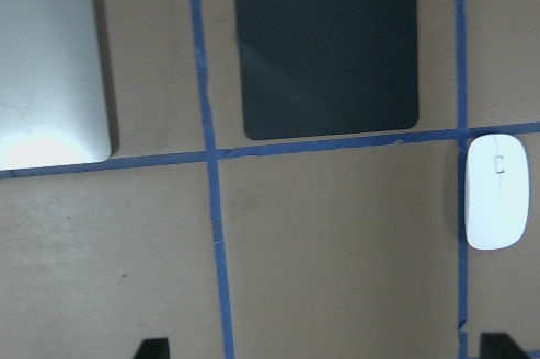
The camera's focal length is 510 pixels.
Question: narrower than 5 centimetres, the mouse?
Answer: No

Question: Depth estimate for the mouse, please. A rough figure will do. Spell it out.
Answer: Forty-nine centimetres

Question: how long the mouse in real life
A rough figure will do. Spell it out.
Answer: Eleven centimetres

